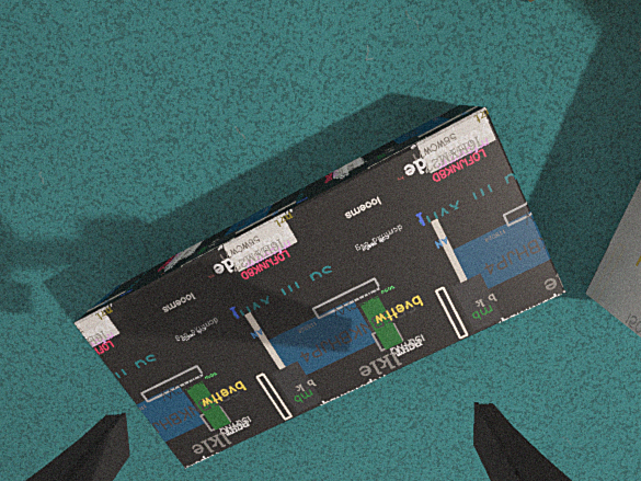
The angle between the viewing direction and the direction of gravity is 18 degrees.
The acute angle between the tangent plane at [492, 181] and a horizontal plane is 0 degrees.
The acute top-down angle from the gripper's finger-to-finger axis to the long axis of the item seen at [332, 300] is 27 degrees.
